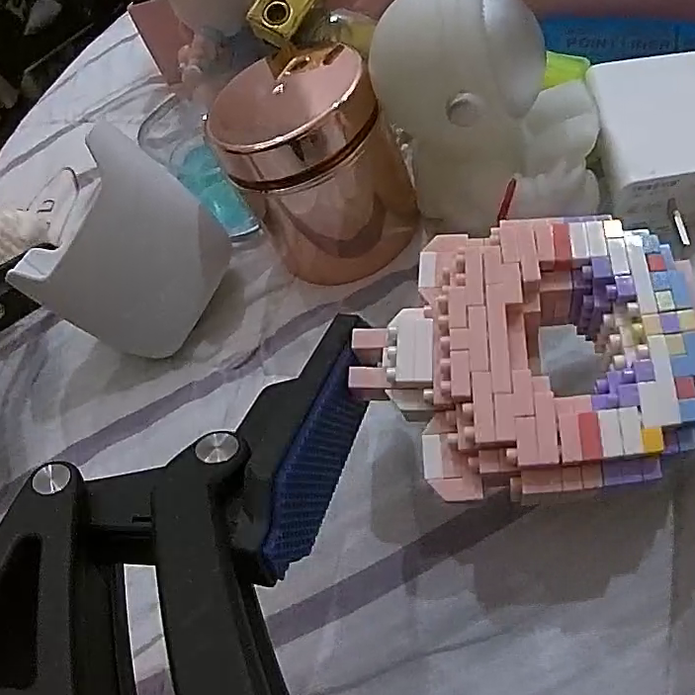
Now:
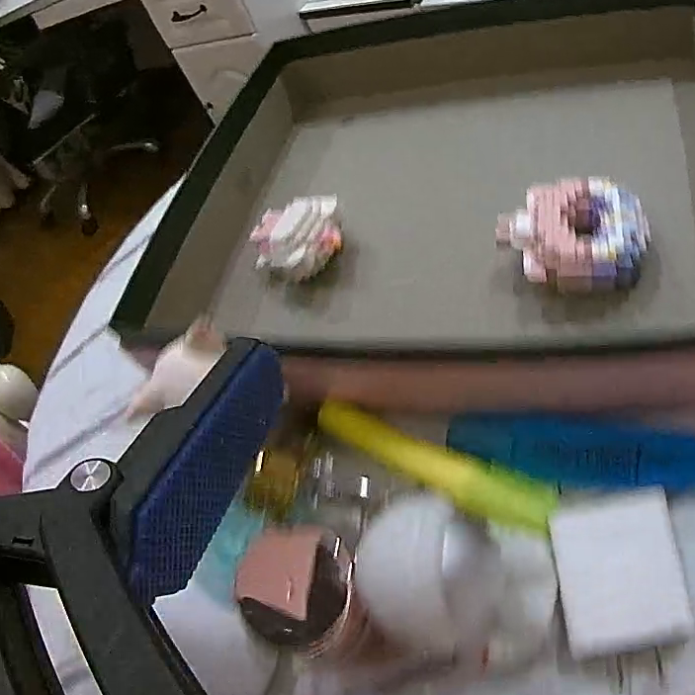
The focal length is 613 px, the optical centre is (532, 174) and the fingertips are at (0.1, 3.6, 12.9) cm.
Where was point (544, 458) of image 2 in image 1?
[579, 46]
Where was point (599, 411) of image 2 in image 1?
[634, 12]
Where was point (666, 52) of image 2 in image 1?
out of view
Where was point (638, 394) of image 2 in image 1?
out of view
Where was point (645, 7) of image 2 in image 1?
out of view
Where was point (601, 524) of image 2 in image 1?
[642, 65]
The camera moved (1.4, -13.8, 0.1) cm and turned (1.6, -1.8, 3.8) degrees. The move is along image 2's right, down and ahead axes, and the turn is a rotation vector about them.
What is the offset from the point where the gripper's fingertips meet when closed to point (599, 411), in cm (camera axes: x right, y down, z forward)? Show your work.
Same point in image 1: (634, 12)
Lens distortion: large, but it has little effect on this depth
With the camera's turn undone = (634, 12) rotated by (-1.6, 1.8, -3.8) degrees = (643, 22)
Shift in y = 22 - 411 = -389 px
Pixels from centre = 22 - 174 = -152 px
Depth = (focal length · move down - pixels from centre · move ahead) / shift = (613 · (-13.8) - (-152) · 0.1) / (-389) = (-8459.4 - (-15.2)) / (-389) = -8444.2 / (-389) = 21.7 cm
Right of the camera ≈ 2.5 cm
Down from the camera ≈ 8.9 cm
Offset = (right, down, depth) - fingertips = (2.5, 8.9, 21.7) - (0.1, 3.6, 12.9) = (2.4, 5.3, 8.8) cm
Is that point where the fingertips would close? no
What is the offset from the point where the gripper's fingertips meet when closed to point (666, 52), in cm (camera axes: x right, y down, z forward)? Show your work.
Same point in image 1: out of view, so can't triangulate
Depth by eye ≈ 35.5 cm
Right of the camera ≈ 8.0 cm
Down from the camera ≈ -7.3 cm
Offset = (right, down, depth) - fingertips = (8.0, -7.3, 35.5) - (0.1, 3.6, 12.9) = (7.9, -10.9, 22.6) cm
Is that point where the fingertips would close? no
